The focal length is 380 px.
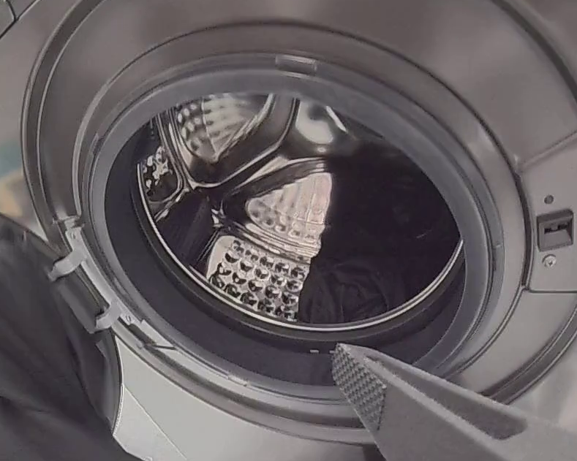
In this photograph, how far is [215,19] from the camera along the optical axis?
184mm

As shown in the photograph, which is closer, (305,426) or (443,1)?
(443,1)

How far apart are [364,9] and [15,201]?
1.209 ft

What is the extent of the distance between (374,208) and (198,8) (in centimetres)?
45.7

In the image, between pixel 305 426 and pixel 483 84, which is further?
pixel 305 426

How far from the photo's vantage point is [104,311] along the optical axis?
0.369 meters

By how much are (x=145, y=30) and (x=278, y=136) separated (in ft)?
1.112

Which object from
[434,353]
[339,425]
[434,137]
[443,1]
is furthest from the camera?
[339,425]

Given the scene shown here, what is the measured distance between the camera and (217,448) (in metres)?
0.526

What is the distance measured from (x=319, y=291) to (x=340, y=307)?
40mm

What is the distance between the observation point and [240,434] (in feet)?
1.515

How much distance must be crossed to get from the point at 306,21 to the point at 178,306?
31.1 cm

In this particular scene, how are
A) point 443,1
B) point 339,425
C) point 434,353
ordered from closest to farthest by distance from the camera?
point 443,1, point 434,353, point 339,425

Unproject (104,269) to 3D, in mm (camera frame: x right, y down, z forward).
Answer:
(-177, 45, 348)

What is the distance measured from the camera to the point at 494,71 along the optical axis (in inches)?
6.76

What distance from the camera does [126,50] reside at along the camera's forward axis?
0.204 metres

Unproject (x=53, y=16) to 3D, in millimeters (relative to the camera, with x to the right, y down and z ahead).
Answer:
(-145, -139, 186)

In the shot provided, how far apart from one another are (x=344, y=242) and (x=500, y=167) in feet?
1.321

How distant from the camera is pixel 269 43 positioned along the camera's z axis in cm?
18.7

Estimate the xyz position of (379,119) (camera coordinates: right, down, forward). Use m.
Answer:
(0.049, -0.055, 0.196)

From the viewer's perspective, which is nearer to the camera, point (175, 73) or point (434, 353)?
point (175, 73)

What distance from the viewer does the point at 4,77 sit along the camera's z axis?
22.5cm

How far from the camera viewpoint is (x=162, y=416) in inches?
20.51
